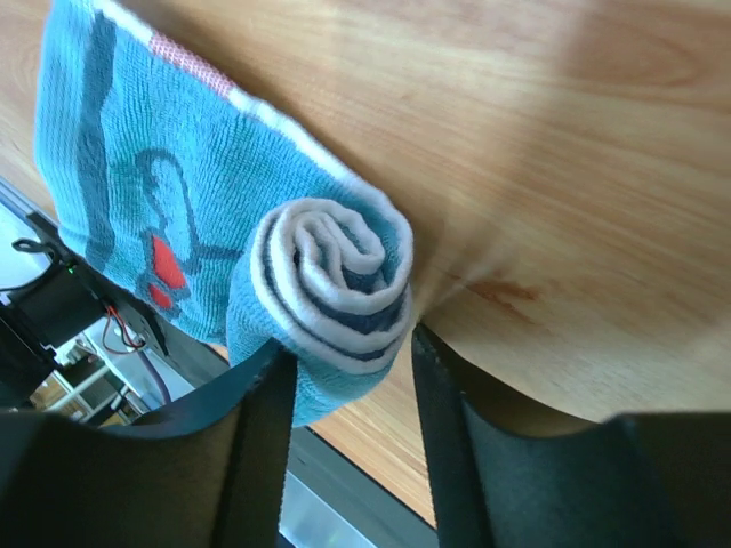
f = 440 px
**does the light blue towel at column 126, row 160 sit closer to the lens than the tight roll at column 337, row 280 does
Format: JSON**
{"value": false}

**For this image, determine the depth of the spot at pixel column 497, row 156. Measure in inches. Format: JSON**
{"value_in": 3.6}

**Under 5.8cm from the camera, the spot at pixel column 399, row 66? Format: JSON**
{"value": false}

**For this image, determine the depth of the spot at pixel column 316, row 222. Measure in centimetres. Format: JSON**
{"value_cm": 11.6}

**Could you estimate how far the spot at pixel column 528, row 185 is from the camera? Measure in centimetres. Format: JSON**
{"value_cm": 9.2}

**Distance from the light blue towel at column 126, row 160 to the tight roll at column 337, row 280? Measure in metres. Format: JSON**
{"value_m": 0.098}

